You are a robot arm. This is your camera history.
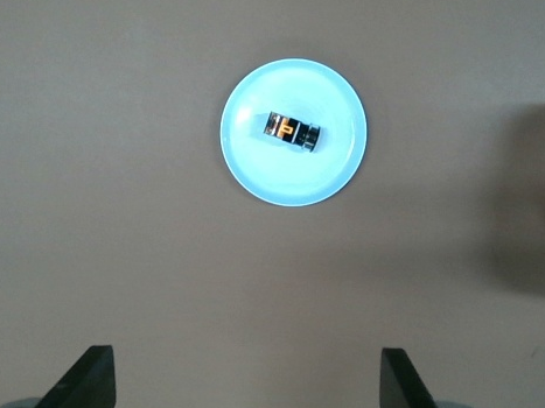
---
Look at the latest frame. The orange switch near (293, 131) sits 55.5 centimetres from the camera.
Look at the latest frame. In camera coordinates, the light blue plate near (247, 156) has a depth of 59.4 centimetres.
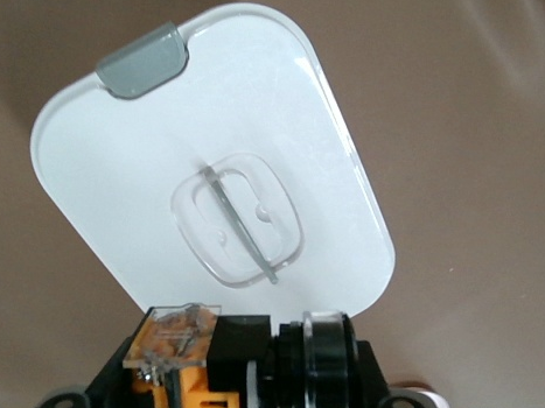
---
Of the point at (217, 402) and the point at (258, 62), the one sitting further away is the point at (258, 62).
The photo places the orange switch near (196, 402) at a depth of 12.4 centimetres.
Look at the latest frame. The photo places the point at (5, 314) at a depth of 55.1 centimetres.
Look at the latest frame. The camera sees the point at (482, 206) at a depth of 64.3 centimetres.
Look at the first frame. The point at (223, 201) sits 60.6 centimetres from the camera.
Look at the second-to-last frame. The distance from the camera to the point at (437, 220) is 60.3 centimetres.
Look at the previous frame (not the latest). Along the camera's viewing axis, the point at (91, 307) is 63.2 centimetres out.
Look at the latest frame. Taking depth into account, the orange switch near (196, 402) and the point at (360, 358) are 5.1 centimetres apart.
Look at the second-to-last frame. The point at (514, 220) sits 60.0 centimetres from the camera.
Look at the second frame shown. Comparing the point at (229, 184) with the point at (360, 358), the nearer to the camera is the point at (360, 358).
